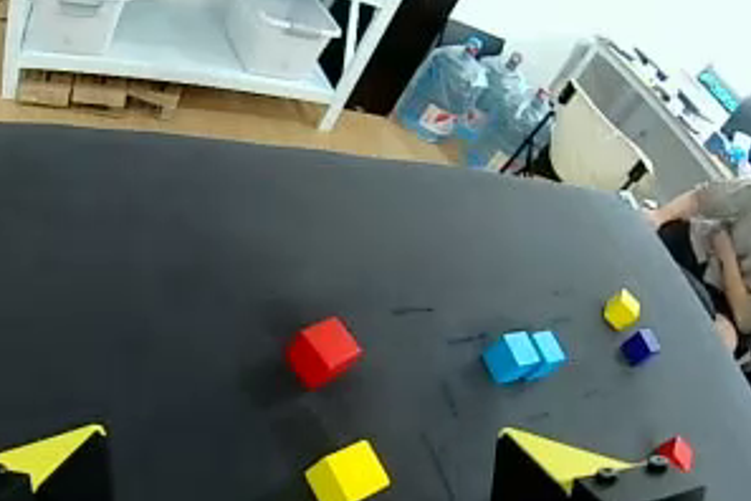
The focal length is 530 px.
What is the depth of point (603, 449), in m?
0.393
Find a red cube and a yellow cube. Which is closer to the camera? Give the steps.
Red cube: at (322, 350), depth ≈ 31.8 cm
Yellow cube: at (345, 476), depth ≈ 26.6 cm
Comparison: 26.6 < 31.8
Closer: yellow cube
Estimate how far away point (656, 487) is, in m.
0.064
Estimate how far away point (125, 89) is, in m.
1.566
